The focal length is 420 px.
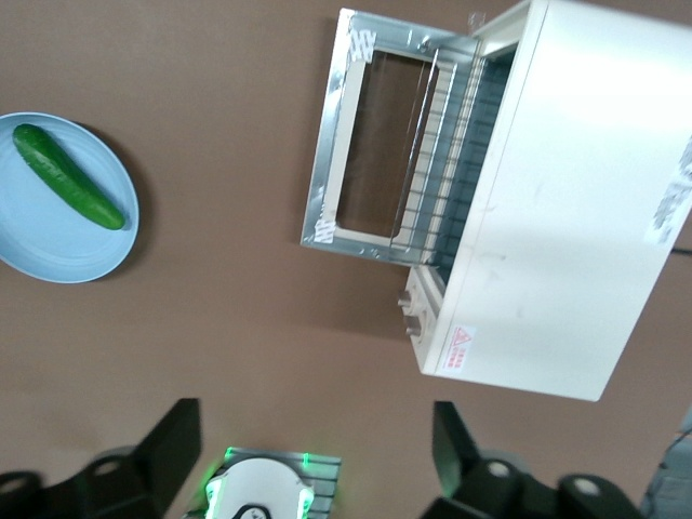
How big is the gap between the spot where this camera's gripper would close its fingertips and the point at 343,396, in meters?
0.560

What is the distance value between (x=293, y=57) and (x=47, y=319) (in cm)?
52.9

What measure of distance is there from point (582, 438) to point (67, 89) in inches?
37.66

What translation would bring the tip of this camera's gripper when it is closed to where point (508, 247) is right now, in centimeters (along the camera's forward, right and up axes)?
(23.2, 15.6, 6.5)

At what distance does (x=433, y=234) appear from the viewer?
555 millimetres

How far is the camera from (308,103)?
53.9cm

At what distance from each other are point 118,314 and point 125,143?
0.256 meters

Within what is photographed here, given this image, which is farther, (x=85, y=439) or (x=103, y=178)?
(x=85, y=439)

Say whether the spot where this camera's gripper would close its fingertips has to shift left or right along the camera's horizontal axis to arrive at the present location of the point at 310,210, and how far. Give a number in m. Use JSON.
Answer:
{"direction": "left", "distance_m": 0.043}

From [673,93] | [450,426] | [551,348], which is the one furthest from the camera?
[551,348]

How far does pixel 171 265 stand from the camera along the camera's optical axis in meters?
0.603

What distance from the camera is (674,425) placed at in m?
0.726

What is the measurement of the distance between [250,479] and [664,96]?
0.749 m

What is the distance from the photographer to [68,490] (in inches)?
3.66

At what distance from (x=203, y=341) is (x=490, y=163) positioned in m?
0.497

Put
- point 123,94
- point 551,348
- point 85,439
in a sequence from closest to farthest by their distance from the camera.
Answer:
point 551,348, point 123,94, point 85,439

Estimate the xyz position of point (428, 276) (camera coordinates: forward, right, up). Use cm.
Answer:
(51.1, 9.5, -2.0)

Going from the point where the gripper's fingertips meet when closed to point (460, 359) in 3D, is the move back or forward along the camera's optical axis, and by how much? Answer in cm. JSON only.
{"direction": "forward", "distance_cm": 27.2}

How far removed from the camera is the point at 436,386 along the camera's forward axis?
687 millimetres

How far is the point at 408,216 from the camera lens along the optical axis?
0.553 metres

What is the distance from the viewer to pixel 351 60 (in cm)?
49.3

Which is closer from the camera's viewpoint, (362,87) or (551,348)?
(551,348)

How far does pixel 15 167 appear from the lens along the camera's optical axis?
54.4cm

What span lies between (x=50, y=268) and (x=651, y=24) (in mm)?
735

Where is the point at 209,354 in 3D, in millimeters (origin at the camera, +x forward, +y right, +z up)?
(653, -223, -148)

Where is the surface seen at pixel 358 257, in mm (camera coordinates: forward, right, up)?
(611, 11, 3)

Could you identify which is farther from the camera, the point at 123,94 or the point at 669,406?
the point at 669,406
